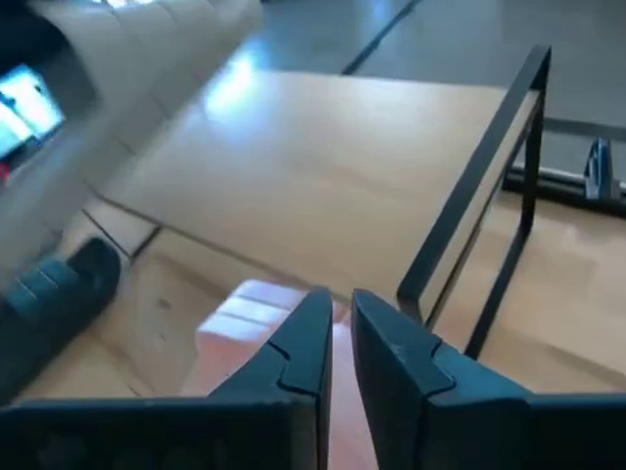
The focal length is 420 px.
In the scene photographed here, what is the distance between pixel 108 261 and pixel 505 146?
0.447 m

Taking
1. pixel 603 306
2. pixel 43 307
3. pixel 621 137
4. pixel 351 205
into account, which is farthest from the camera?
pixel 621 137

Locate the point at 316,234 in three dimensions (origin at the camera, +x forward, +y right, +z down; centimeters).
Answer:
(26.6, 0.2, 0.0)

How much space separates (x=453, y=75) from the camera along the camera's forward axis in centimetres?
200.0

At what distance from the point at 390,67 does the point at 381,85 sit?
202.3 cm

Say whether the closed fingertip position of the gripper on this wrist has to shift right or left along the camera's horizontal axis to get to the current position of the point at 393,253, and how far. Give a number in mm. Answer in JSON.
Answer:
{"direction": "right", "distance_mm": 35}

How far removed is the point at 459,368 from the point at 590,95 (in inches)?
79.10

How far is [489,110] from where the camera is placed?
0.287 meters

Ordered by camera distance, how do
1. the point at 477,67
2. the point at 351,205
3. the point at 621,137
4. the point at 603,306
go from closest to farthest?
the point at 351,205 < the point at 603,306 < the point at 621,137 < the point at 477,67

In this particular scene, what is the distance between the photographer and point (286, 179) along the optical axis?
0.305 meters

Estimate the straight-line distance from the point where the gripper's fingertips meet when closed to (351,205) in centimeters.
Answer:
16.8

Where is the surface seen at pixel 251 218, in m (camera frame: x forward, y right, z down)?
(0.291, -0.043, -0.011)

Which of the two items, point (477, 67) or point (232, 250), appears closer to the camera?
point (232, 250)

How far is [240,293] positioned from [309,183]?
0.135m

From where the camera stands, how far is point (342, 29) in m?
2.573

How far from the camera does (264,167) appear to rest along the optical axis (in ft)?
1.051

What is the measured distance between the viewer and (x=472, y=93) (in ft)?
0.997

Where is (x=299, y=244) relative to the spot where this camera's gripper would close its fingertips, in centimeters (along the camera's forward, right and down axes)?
(15.7, -1.8, -1.2)

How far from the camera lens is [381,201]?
266 millimetres

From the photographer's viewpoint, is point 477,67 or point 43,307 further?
point 477,67

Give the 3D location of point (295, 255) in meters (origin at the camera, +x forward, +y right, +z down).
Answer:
(0.262, -0.011, 0.012)

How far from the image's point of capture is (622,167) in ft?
4.648

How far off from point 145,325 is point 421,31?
235.4 cm

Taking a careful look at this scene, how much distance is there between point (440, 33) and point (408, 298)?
2443mm

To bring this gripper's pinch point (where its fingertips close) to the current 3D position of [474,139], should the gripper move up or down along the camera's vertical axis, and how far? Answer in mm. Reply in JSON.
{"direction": "up", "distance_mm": 81}

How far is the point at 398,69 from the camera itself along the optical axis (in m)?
2.156

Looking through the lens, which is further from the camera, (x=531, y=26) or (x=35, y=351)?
(x=531, y=26)
